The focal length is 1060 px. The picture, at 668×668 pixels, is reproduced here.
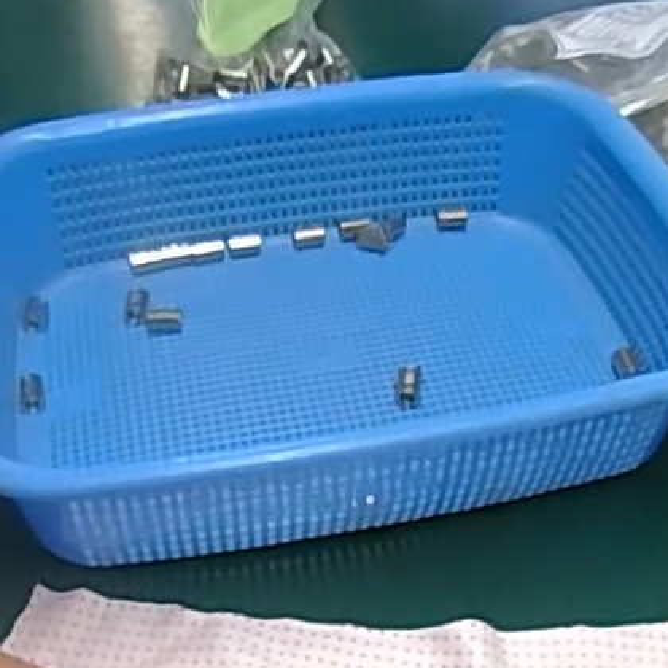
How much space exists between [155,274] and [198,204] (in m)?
0.04

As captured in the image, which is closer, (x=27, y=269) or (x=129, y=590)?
(x=129, y=590)

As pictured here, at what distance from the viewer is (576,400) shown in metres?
0.34

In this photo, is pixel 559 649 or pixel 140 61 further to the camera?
pixel 140 61

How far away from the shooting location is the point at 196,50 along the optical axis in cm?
60.8

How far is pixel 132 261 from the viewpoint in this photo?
0.49m

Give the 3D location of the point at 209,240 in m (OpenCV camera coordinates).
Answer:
(-0.059, -0.044, 0.502)

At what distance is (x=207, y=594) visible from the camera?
36.8cm

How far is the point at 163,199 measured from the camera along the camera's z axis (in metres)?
0.49

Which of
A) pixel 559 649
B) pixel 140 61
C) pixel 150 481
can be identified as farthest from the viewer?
pixel 140 61

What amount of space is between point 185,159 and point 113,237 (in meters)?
0.05

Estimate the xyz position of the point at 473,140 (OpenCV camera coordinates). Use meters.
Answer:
(0.065, -0.090, 0.499)

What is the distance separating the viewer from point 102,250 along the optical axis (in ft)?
1.62

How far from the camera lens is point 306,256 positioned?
0.51 meters

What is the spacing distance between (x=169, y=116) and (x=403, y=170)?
4.44 inches

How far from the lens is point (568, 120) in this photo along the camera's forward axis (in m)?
0.48

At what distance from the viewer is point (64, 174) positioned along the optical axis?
0.47 meters

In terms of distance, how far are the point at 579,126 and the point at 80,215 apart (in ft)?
0.75

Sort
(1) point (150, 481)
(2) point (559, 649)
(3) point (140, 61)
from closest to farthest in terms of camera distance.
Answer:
(1) point (150, 481), (2) point (559, 649), (3) point (140, 61)

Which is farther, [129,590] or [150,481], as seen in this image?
[129,590]

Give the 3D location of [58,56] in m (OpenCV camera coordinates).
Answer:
(-0.173, -0.174, 0.673)

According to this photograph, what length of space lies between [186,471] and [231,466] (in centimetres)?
1.4

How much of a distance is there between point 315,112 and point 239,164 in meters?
0.04
